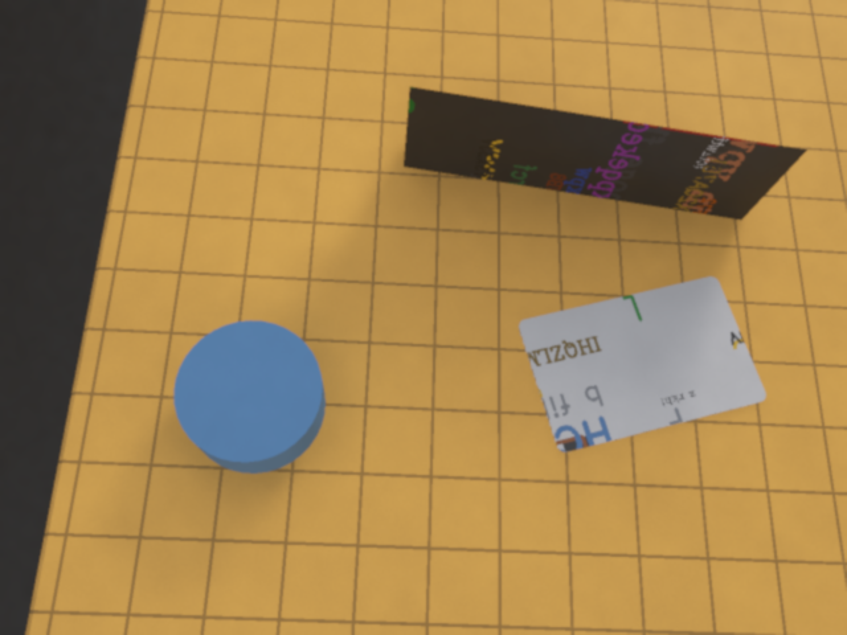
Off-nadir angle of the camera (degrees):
21
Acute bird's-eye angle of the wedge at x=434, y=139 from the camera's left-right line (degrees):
8
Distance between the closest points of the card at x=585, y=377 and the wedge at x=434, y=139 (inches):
1.1
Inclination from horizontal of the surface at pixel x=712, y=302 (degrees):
0
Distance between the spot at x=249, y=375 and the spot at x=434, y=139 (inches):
4.6
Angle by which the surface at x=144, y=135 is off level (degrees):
0
